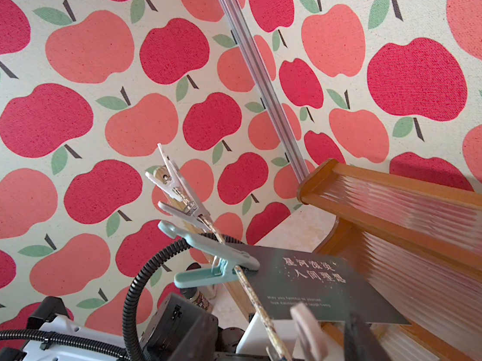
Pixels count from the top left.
distance from fingertips to the teal clothespin in centimeters? 10.7 cm
